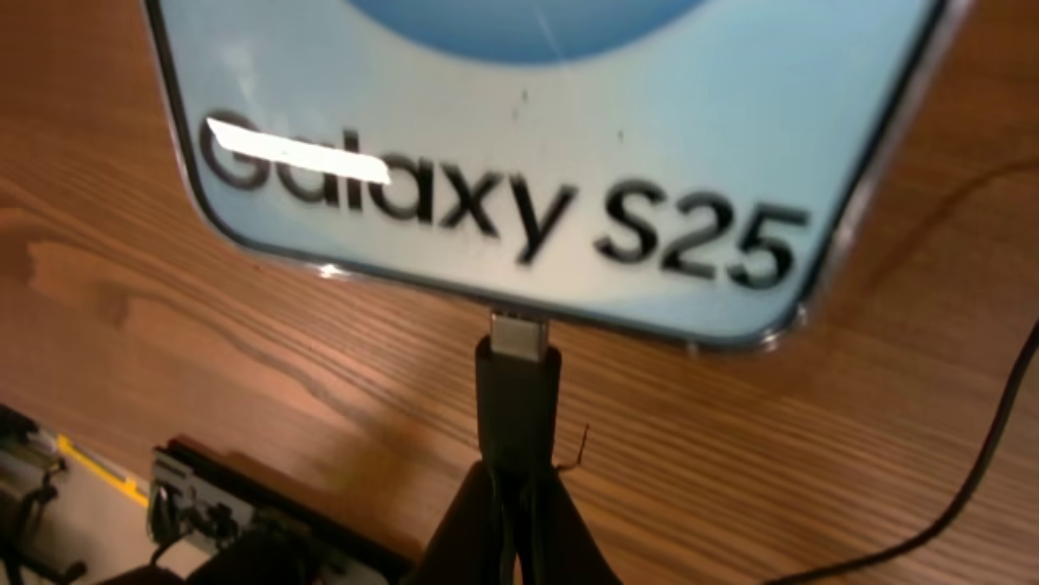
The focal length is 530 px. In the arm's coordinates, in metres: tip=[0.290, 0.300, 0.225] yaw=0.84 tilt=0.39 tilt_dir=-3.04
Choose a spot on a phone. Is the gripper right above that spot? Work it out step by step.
Phone: at (593, 161)
Spot straight below the gripper: (631, 287)
Offset right in the image: about 0.017 m, ignoring height (the point only appears left of the landing spot because of the viewpoint)
Offset up in the image: about 0.054 m
Image right, in the arm's axes = (cos(yaw), sin(yaw)) = (cos(0.84), sin(0.84)) = (0.667, 0.745)
Image up, in the arm's axes = (-sin(yaw), cos(yaw)) = (-0.745, 0.667)
Move = offset right * image right + offset up * image up = 0.017 * (0.667, 0.745) + 0.054 * (-0.745, 0.667) = (-0.029, 0.049) m
New position = tip + move = (0.290, 0.300) + (-0.029, 0.049) = (0.261, 0.349) m
Length of the move = sqrt((-0.029)^2 + 0.049^2) = 0.057 m
Lined up (within 0.02 m)? 0.057 >= 0.02, so no
